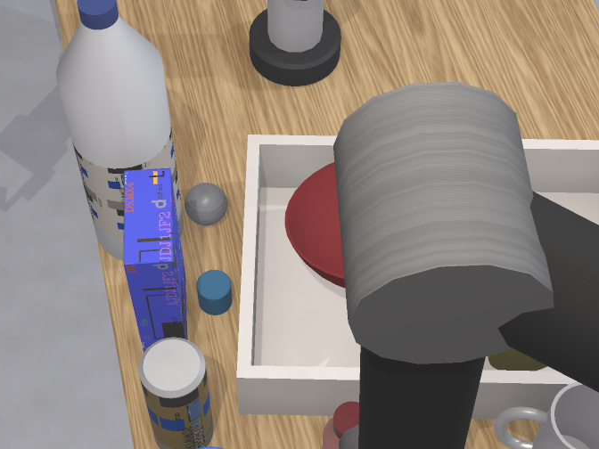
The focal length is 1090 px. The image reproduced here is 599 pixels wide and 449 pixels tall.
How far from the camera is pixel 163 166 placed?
0.970m

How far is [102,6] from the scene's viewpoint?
830mm

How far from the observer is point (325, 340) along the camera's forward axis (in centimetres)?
102.1

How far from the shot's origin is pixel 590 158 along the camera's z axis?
1070 millimetres

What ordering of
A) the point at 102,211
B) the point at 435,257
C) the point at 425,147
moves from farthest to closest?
the point at 102,211
the point at 425,147
the point at 435,257

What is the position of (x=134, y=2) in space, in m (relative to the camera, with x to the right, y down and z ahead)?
(-0.192, -0.258, 1.264)

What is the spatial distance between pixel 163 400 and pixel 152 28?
53.3 cm

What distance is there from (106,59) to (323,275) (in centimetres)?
26.4

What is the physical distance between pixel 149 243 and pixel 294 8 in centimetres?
36.3

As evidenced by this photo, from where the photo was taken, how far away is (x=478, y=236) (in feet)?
1.403

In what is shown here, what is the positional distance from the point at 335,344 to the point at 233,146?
0.836 feet

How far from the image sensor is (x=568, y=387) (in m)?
0.884

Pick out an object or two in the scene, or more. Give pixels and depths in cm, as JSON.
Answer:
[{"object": "box", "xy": [154, 256], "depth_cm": 86.6}, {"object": "cylinder", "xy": [214, 292], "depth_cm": 101.5}, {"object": "ball", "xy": [206, 204], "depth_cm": 106.1}, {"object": "mug", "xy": [574, 421], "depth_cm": 94.7}]

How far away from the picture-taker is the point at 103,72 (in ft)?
2.819

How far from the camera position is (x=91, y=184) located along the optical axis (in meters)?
0.977

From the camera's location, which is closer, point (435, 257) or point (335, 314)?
point (435, 257)

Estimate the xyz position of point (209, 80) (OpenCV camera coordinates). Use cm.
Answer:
(-9.9, -15.8, 119.9)

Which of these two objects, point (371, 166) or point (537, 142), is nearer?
point (371, 166)
